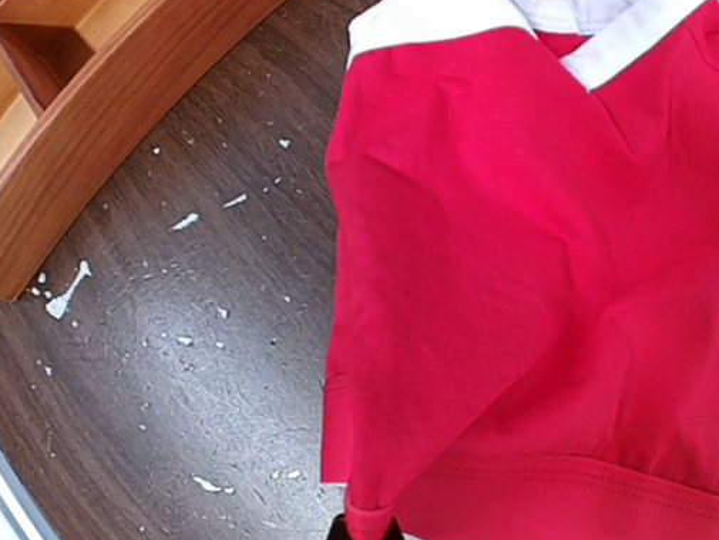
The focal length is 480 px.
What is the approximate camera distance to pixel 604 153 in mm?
146

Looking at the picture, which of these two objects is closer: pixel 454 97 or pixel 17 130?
pixel 454 97

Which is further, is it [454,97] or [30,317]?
[30,317]

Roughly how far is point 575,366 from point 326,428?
0.09 metres

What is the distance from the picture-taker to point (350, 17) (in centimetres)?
18.6

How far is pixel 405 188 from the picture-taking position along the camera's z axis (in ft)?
0.48

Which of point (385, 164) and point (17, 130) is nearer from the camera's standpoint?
point (385, 164)

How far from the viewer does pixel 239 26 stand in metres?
0.18

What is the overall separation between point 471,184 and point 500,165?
0.01 meters

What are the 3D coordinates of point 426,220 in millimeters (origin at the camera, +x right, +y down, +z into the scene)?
(20, -15, 143)

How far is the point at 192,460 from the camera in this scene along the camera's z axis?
0.17 metres

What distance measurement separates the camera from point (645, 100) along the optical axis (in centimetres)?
14.9

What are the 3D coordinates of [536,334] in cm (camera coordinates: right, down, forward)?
(5.2, 1.9, 13.5)

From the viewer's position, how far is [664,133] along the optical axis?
0.481ft

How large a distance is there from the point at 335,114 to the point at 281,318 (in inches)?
3.17

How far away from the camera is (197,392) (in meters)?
0.18

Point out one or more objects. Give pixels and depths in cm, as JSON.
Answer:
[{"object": "white waistband", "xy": [446, 13], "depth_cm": 14.8}, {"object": "wooden compartment tray", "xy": [113, 96], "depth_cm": 15.9}]

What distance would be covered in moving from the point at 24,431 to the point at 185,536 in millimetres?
97
